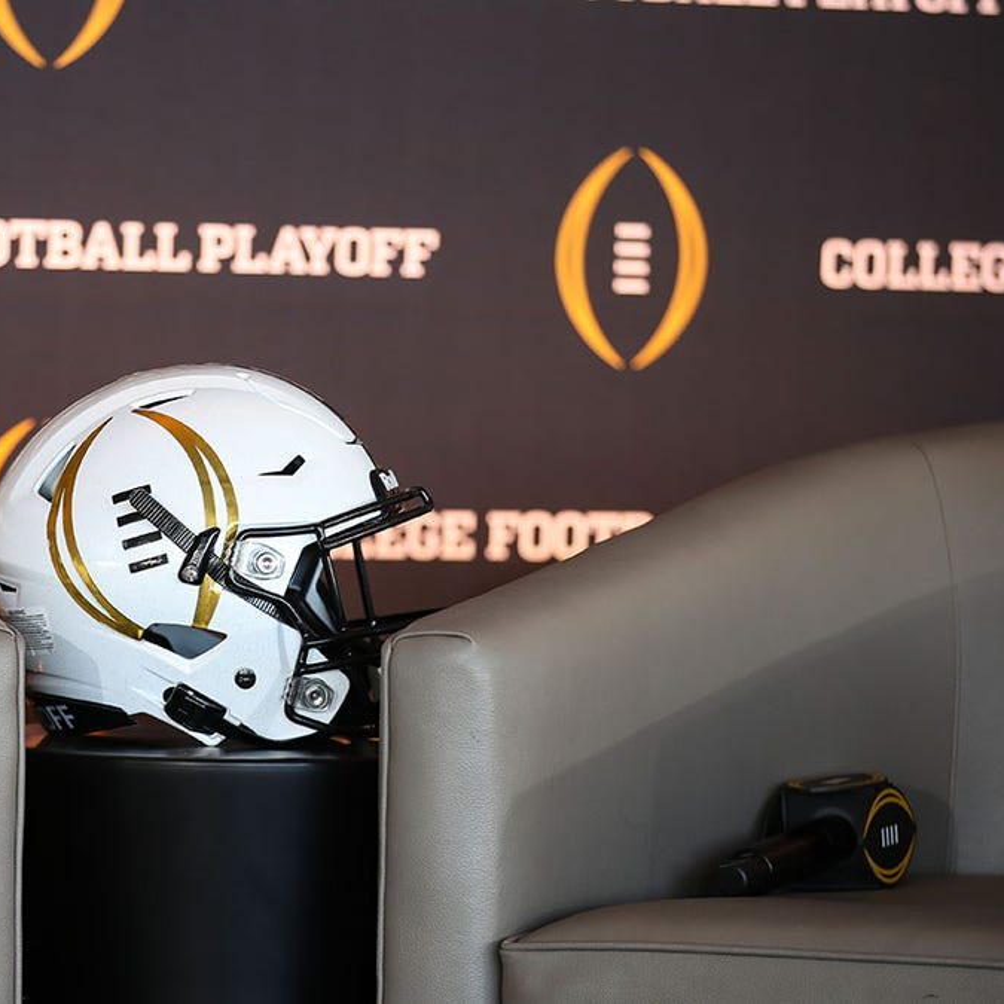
1. Let me know the depth of the microphone @ column 826, row 838. Reply in plain English.
The camera's distance to the microphone @ column 826, row 838 comes out to 195 centimetres.
